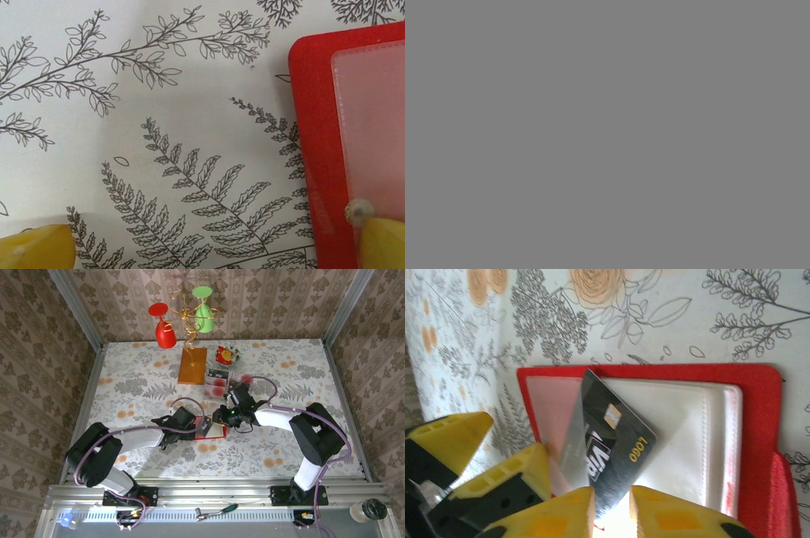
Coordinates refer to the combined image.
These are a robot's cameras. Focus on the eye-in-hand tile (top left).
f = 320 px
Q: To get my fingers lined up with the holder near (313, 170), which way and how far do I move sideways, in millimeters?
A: Right by 29 millimeters
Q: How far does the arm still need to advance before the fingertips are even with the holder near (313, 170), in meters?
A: Around 0.008 meters
